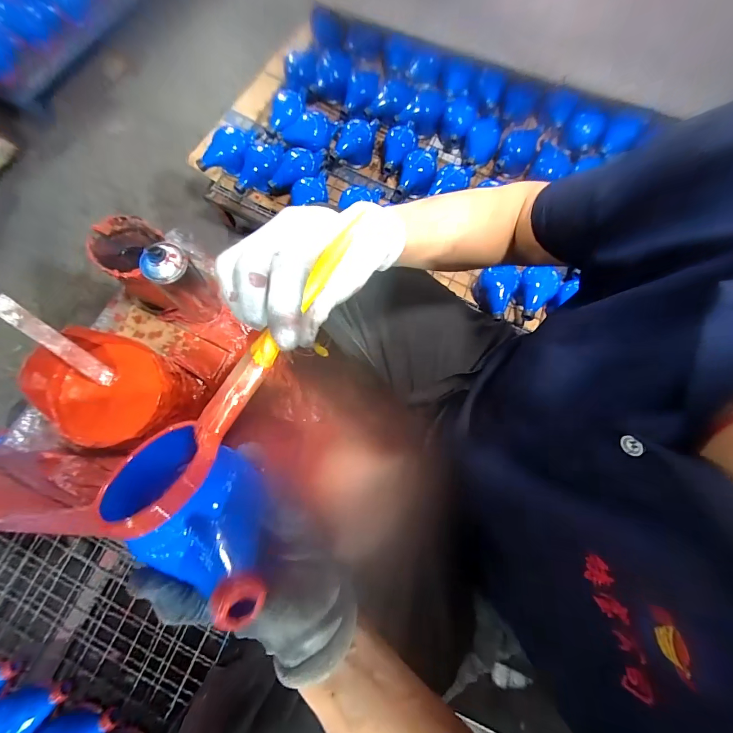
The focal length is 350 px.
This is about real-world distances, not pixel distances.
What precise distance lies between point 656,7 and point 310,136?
1.119m

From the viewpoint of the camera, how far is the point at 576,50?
3.536 ft

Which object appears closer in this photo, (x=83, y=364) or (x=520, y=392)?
(x=520, y=392)

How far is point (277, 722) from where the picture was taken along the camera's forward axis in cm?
31.8

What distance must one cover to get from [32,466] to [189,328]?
313 mm

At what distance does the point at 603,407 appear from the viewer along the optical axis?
8.43 inches

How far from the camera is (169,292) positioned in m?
0.540

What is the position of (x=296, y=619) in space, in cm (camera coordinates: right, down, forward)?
(-4.9, 17.5, 24.5)

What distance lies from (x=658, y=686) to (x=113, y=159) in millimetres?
1357

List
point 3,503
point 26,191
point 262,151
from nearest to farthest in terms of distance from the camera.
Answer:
point 3,503 < point 262,151 < point 26,191

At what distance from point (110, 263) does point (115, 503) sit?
547 millimetres

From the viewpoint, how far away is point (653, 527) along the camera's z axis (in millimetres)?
170

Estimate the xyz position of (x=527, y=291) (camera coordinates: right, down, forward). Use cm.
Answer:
(33.5, -15.6, 73.2)

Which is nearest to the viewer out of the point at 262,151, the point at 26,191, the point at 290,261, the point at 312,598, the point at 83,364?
the point at 290,261

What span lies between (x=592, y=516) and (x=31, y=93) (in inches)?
58.16

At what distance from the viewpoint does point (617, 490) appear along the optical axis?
0.629 ft

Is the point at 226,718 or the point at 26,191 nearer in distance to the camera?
the point at 226,718

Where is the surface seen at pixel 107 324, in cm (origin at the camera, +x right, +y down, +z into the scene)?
(-46.7, -7.6, 63.5)

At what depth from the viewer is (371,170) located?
2.863 ft

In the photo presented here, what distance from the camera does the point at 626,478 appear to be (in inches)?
7.43

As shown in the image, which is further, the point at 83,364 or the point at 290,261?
the point at 83,364

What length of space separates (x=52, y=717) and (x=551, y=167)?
1353 millimetres

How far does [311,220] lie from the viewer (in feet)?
0.768
